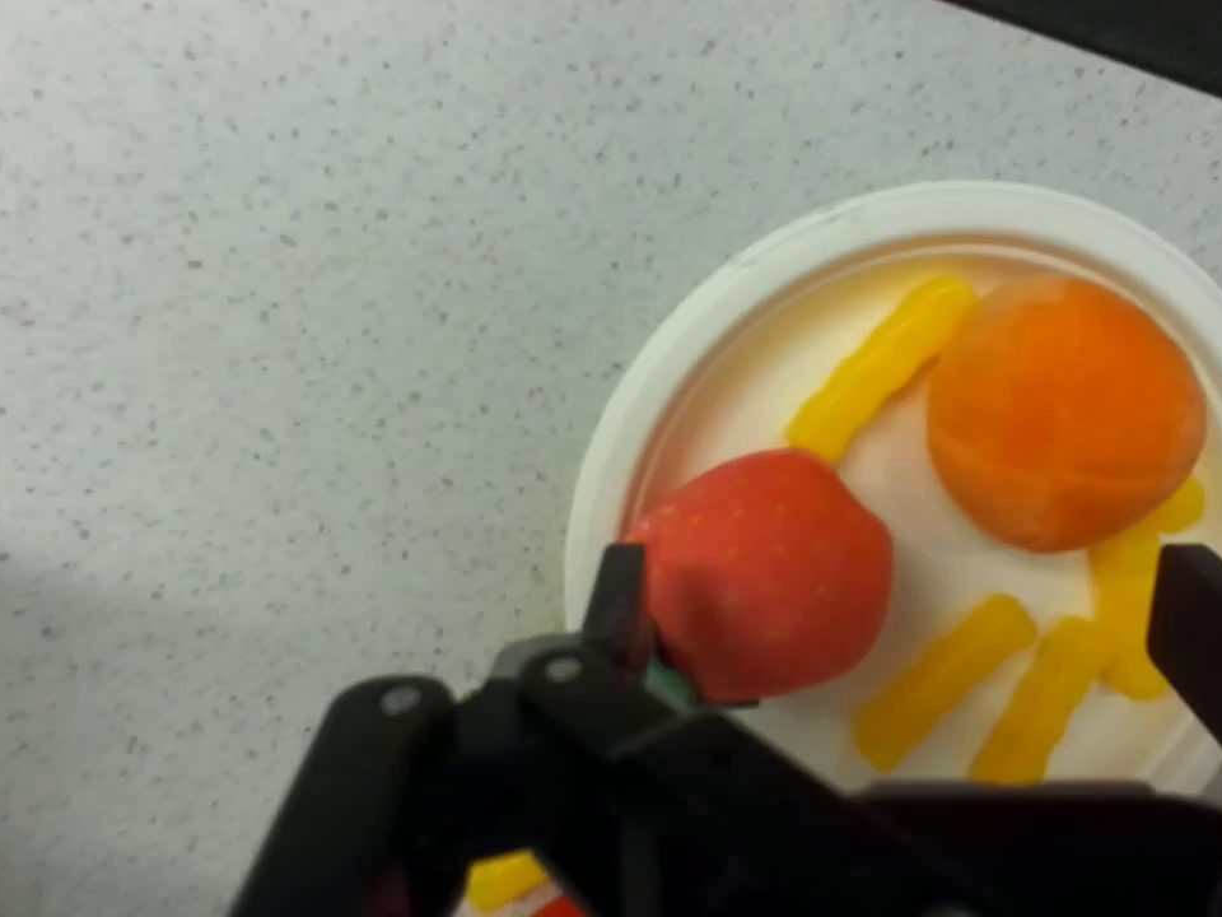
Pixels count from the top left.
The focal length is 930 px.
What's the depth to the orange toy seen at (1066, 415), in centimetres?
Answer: about 17.8 cm
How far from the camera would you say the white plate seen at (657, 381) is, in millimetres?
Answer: about 202 mm
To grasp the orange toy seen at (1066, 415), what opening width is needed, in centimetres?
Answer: about 5.2 cm
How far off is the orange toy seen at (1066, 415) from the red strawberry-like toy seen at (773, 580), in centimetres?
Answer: about 6.4 cm
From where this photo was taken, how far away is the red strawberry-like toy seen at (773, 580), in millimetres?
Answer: about 178 mm
